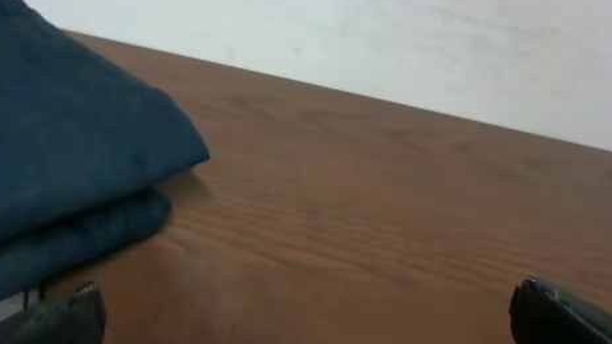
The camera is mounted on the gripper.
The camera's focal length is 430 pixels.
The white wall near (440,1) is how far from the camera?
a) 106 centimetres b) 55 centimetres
b) 55 centimetres
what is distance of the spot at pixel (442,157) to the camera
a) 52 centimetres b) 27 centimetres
a) 52 centimetres
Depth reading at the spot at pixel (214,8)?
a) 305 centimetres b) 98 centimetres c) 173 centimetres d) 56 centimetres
d) 56 centimetres
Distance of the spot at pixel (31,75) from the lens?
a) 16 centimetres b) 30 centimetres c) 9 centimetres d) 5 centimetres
b) 30 centimetres
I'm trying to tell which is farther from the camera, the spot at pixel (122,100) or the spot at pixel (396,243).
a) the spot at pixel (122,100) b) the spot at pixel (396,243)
b) the spot at pixel (396,243)
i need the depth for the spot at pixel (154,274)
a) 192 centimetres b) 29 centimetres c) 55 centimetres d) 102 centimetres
b) 29 centimetres
